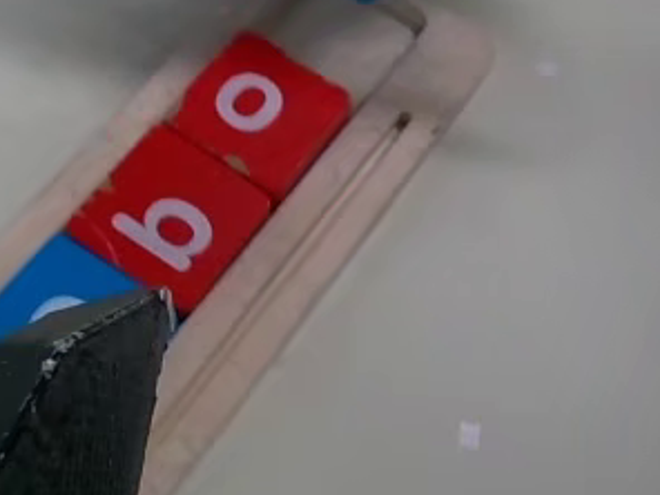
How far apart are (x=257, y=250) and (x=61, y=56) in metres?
0.066

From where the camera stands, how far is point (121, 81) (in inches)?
8.08

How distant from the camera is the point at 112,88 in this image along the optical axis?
204 millimetres

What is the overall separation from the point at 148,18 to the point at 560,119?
0.101 m

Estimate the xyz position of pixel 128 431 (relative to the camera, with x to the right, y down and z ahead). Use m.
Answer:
(-0.020, 0.019, 0.090)

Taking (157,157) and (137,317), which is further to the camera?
(157,157)

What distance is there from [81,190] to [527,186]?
99mm

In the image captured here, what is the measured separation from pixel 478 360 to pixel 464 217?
0.033 metres

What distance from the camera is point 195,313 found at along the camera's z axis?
18.1cm

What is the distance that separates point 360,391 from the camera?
0.592ft

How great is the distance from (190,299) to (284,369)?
0.023 meters

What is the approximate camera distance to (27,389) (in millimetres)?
71

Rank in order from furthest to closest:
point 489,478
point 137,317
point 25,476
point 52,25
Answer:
1. point 52,25
2. point 489,478
3. point 137,317
4. point 25,476

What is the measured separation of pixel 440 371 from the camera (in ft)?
0.602

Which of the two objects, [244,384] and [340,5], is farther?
[340,5]

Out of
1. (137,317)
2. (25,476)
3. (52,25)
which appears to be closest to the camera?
(25,476)

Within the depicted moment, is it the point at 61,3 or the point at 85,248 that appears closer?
the point at 85,248

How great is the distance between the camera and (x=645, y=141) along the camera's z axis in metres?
0.209

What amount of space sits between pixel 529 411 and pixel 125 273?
0.087 metres

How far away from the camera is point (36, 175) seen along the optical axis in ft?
0.637

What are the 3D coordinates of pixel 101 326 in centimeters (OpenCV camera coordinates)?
(-2.1, 0.7, 8.4)

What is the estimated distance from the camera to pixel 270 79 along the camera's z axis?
199 mm

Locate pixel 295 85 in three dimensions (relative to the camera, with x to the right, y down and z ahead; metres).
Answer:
(-0.008, -0.036, 0.199)
